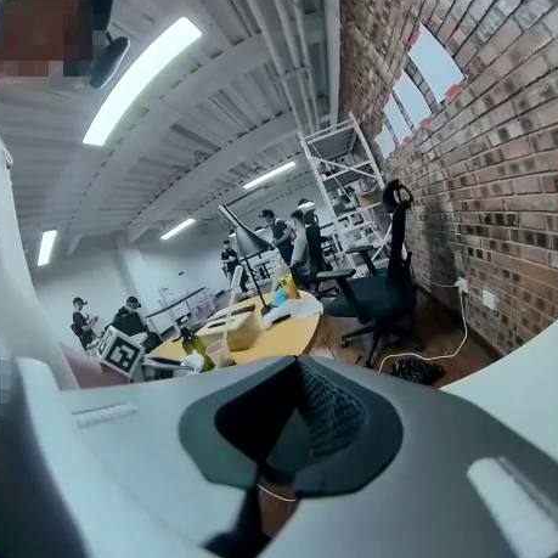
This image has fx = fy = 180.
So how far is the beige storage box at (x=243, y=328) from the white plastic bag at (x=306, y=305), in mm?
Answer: Approximately 242 mm.
